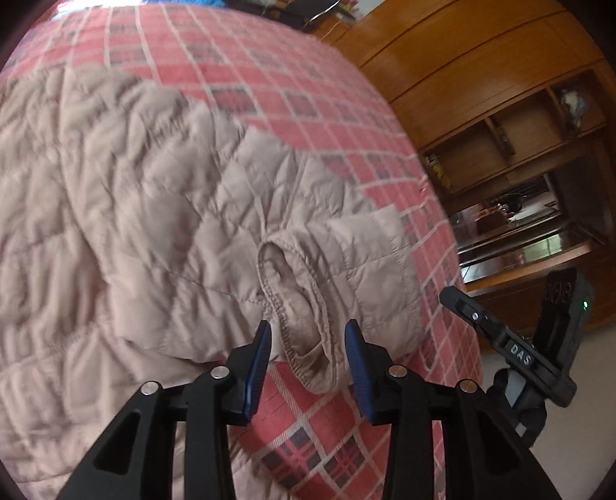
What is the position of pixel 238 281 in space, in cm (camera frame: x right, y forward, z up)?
(-3.8, 12.7, -1.7)

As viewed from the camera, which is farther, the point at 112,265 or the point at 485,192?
the point at 485,192

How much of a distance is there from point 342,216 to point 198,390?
162 mm

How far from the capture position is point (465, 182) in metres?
1.068

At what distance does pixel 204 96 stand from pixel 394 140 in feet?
0.925

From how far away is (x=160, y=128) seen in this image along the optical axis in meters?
0.126

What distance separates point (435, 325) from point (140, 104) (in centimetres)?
40.0

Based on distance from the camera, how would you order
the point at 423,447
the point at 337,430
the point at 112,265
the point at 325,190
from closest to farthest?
the point at 423,447
the point at 112,265
the point at 337,430
the point at 325,190

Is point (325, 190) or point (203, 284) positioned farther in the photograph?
point (325, 190)

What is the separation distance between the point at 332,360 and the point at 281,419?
2.03 inches

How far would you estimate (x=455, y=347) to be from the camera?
0.324 metres

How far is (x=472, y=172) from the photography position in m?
1.004

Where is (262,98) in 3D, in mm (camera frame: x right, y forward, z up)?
(-43, 190, 143)

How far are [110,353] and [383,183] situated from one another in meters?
0.288

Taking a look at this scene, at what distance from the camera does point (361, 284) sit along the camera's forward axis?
16.5cm

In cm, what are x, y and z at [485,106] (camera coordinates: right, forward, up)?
(79.8, 71.2, 66.6)

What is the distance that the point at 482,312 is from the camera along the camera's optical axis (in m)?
0.142

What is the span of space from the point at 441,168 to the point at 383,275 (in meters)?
1.255

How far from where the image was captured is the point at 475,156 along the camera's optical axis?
93.8 cm

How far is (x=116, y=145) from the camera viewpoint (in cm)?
10.5

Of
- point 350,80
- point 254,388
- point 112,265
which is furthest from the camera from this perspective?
point 350,80

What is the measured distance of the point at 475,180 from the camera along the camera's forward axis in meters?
1.019

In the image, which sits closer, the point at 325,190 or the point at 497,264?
the point at 325,190
